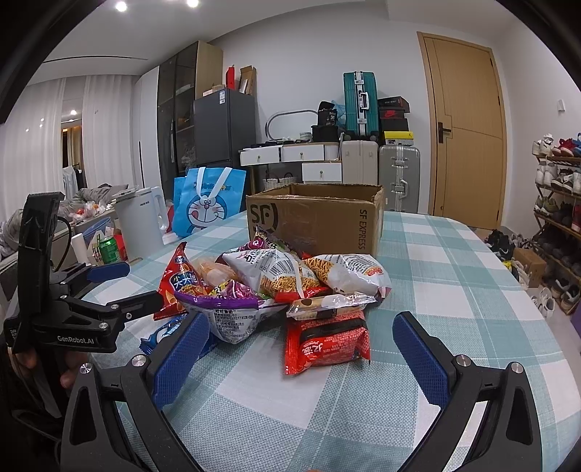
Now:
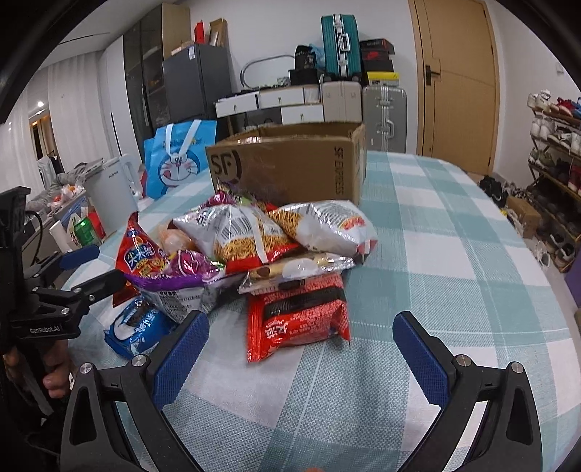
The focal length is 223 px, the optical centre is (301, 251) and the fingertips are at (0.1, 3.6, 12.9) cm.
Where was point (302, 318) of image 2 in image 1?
[334, 340]
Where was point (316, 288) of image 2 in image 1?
[344, 318]
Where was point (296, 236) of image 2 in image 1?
[327, 280]
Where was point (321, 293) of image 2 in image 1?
[347, 323]
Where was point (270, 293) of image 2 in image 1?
[308, 321]
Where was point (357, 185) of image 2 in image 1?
[375, 243]
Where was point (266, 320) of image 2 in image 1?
[303, 342]
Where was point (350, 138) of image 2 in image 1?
[373, 202]
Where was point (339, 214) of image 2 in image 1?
[363, 264]
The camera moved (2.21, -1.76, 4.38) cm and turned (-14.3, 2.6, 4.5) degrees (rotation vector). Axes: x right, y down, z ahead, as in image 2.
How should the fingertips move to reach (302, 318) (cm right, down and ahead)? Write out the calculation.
Same point in image 1: (334, 340)
Lens distortion: too large to triangulate
Depth ≈ 14.2 cm
Right of the camera = (x − centre x) × depth / focal length = (302 − 301) × 14.2 / 223 = 0.1 cm
Down from the camera = (y − centre y) × depth / focal length = (318 − 251) × 14.2 / 223 = 4.3 cm
Offset = (right, down, depth) − fingertips = (0.1, 4.3, 14.2) − (0.1, 3.6, 12.9) = (0.0, 0.7, 1.3) cm
Would the fingertips close on that exact spot? maybe
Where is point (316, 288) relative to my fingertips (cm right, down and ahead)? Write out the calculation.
Same point in image 1: (344, 318)
Lens distortion: too large to triangulate
Depth ≈ 15.9 cm
Right of the camera = (x − centre x) × depth / focal length = (316 − 301) × 15.9 / 223 = 1.1 cm
Down from the camera = (y − centre y) × depth / focal length = (288 − 251) × 15.9 / 223 = 2.6 cm
Offset = (right, down, depth) − fingertips = (1.1, 2.6, 15.9) − (0.1, 3.6, 12.9) = (1.0, -1.0, 3.0) cm
Would the fingertips close on that exact spot? no
